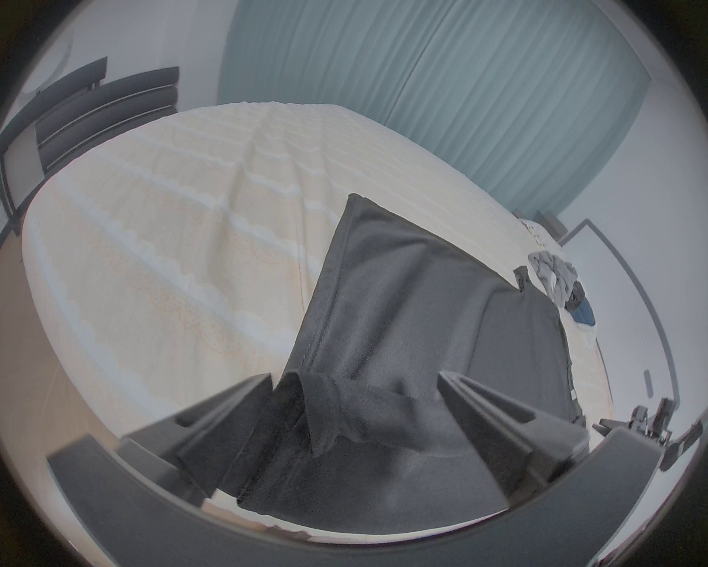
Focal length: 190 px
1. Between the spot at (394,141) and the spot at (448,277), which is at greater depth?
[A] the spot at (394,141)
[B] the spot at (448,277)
A
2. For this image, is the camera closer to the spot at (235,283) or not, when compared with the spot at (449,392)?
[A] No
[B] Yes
A
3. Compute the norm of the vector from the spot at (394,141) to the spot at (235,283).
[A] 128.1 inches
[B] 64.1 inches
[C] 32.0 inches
C
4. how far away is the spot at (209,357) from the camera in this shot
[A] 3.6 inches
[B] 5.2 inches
A
